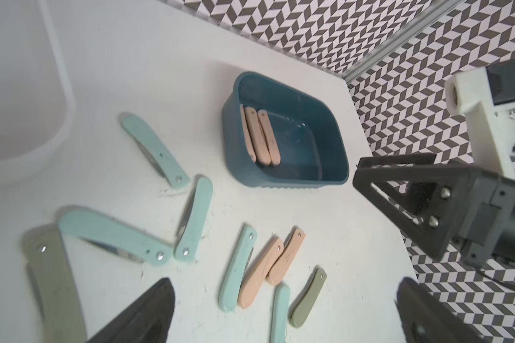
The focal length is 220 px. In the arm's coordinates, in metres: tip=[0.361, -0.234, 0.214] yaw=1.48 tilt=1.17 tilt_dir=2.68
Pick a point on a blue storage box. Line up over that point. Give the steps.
Blue storage box: pixel (313, 166)
Spot straight below the gripper: (145, 296)
Error right in the image ~ 0.266 m
Error up in the image ~ 0.231 m
Image right, in the arm's axes = (cos(yaw), sin(yaw)) = (cos(1.48), sin(1.48)) = (0.091, 0.996)
Image up, in the arm's axes = (-sin(yaw), cos(yaw)) = (-0.996, 0.091)
Move = error right * image right + error up * image up = 0.266 * (0.091, 0.996) + 0.231 * (-0.996, 0.091) = (-0.206, 0.286) m
Target = tip + move = (0.361, -0.234) + (-0.206, 0.286) = (0.155, 0.052) m
Length of the move = sqrt((-0.206)**2 + 0.286**2) = 0.352 m
Lined up to begin with (within 0.02 m)? 0.352 >= 0.02, so no
